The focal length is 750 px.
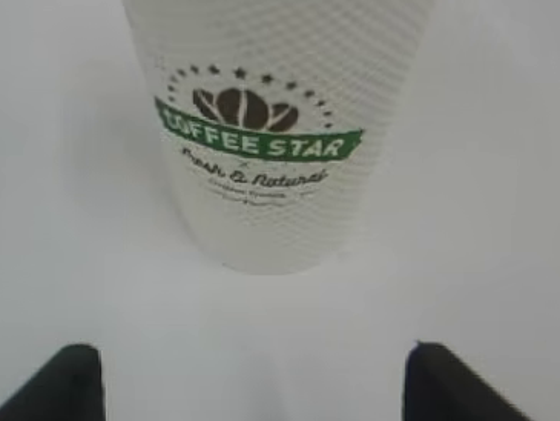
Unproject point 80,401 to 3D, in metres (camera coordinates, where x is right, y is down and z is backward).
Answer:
(-0.027, 0.026, -0.102)

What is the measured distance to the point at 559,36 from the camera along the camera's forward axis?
34.2cm

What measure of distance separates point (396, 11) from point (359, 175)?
0.211ft

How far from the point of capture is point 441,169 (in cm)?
28.1

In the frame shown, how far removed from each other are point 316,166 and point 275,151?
0.047 feet

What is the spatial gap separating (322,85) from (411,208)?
10.1 cm

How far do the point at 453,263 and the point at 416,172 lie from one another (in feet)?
0.142

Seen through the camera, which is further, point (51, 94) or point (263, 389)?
point (51, 94)

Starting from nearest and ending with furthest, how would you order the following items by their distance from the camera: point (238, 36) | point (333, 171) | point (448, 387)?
point (448, 387)
point (238, 36)
point (333, 171)

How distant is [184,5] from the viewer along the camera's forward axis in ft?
0.529

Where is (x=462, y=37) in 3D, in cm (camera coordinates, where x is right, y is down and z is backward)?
(8.0, -7.6, -33.9)

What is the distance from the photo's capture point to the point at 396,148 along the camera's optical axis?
0.946ft

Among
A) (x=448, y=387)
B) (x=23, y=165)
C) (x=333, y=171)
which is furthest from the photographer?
(x=23, y=165)

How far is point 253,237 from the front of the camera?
23.0 cm

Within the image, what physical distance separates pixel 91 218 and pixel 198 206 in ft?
0.156

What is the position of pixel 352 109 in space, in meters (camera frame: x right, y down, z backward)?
(0.018, -0.025, -0.189)

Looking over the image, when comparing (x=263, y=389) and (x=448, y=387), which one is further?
(x=263, y=389)

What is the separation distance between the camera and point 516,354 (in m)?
0.228

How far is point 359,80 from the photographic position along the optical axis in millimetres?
181

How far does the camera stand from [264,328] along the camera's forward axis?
0.230 meters

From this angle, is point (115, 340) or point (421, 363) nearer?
point (421, 363)

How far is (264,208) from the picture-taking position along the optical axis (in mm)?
217

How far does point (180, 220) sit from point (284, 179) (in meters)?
0.065
